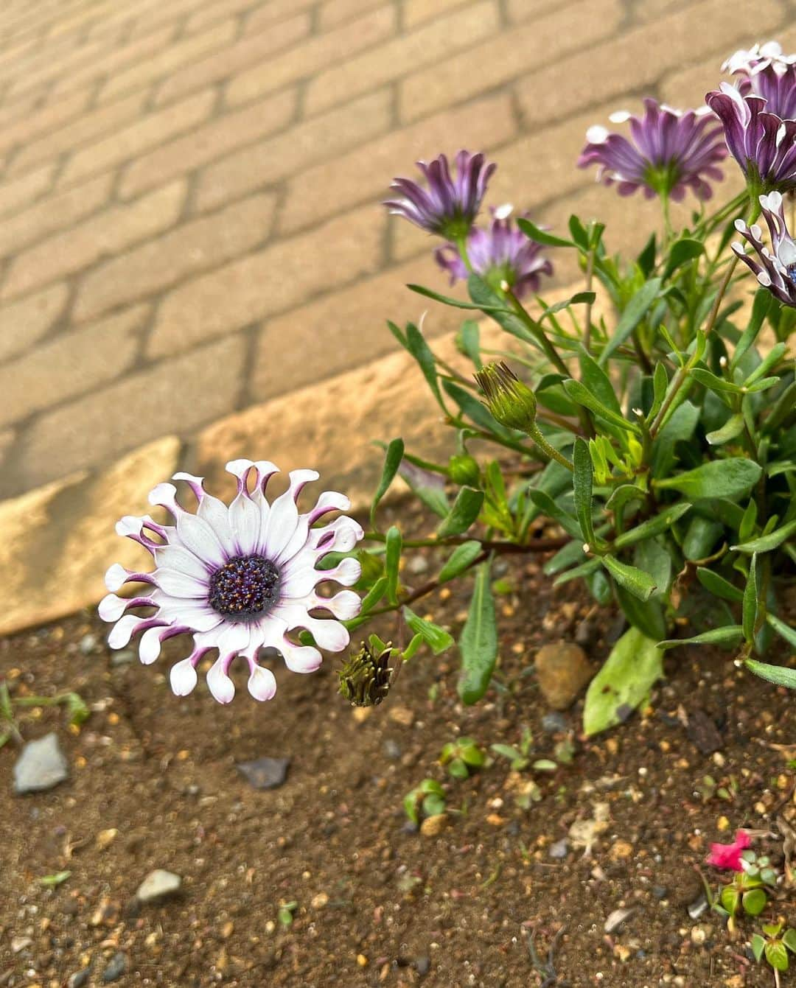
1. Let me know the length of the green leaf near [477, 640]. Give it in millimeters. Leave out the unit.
35
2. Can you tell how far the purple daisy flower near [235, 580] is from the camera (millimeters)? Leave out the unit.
310
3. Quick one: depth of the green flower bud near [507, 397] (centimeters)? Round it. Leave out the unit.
31
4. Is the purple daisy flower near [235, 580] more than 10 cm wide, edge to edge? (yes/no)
No
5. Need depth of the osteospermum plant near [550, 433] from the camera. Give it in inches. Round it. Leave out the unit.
15
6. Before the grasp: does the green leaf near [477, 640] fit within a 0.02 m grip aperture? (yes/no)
Yes
